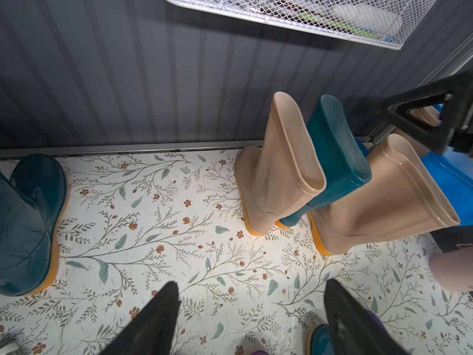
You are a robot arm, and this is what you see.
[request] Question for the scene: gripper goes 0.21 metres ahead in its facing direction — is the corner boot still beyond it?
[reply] No.
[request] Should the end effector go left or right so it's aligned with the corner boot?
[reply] Left.
